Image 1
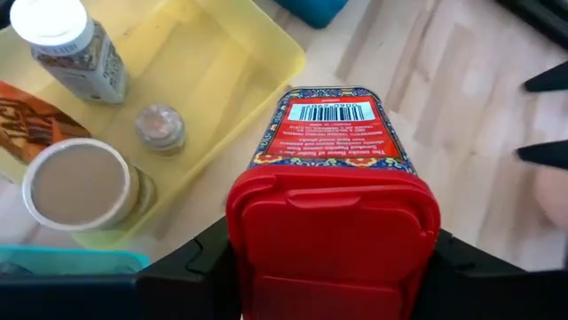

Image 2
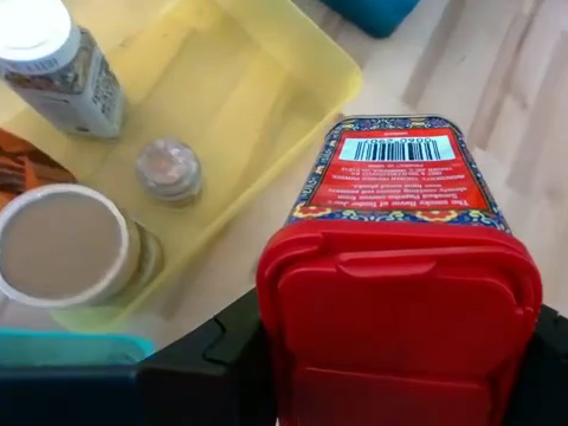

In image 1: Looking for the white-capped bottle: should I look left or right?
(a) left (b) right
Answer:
(a) left
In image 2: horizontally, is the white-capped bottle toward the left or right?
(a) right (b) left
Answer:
(b) left
